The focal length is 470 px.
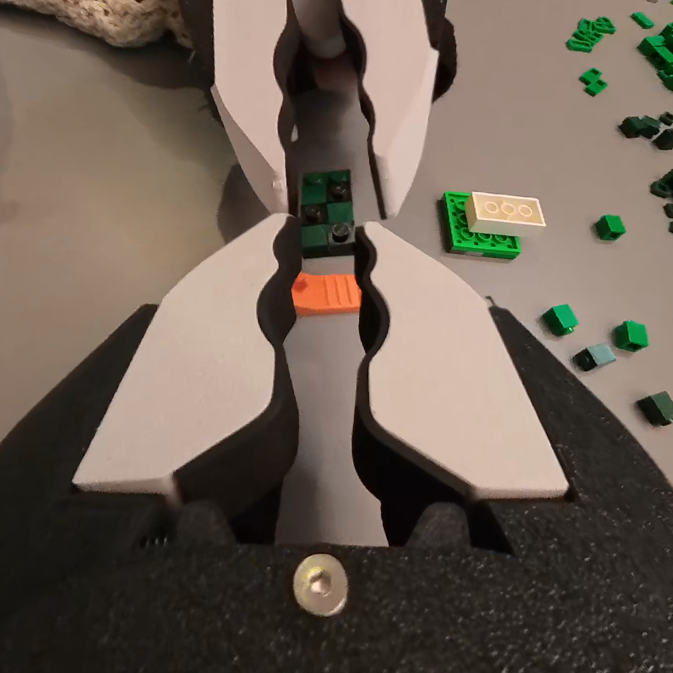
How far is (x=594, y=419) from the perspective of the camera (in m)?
0.076

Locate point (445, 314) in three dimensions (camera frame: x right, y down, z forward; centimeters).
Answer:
(2.1, -0.6, 9.4)

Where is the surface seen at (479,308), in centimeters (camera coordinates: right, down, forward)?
(2.9, -0.7, 9.5)

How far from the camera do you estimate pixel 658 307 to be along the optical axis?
0.219 m

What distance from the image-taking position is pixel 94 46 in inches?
9.01

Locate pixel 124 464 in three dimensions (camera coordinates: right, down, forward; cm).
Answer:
(-2.9, 1.6, 6.8)

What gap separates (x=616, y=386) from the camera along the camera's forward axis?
0.200 meters

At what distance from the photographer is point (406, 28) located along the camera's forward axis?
139mm

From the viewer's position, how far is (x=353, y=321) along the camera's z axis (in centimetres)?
19.2

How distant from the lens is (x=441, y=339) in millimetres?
88

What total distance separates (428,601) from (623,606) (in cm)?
2.3

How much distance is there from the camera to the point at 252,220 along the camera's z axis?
0.202m

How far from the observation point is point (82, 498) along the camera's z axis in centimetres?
6.5
